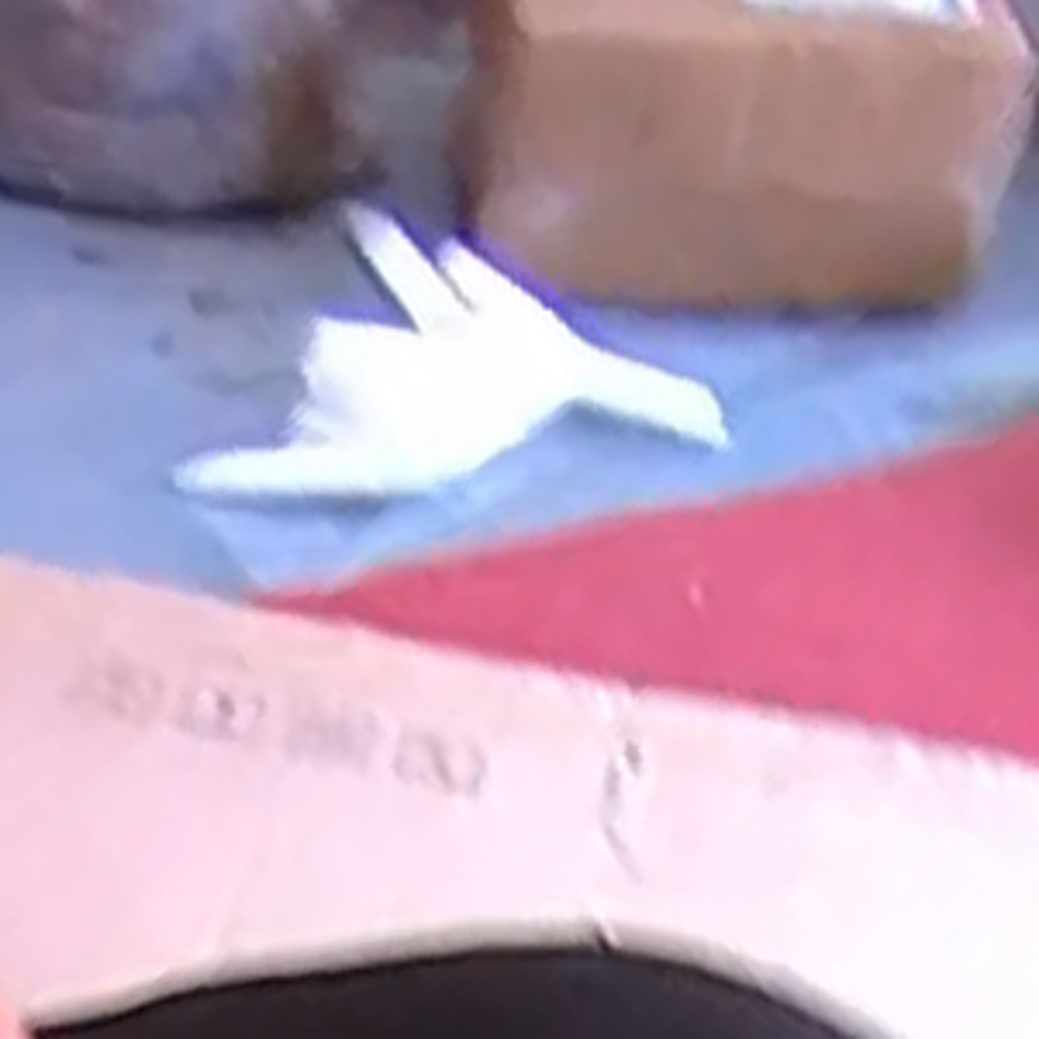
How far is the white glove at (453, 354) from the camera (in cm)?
134.8
